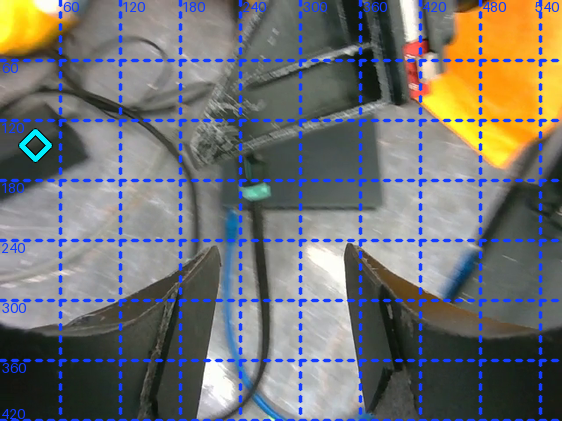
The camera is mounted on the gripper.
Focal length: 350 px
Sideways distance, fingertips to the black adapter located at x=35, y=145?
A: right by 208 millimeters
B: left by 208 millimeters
B
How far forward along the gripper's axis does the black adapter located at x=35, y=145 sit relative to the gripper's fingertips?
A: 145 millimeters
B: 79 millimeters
A
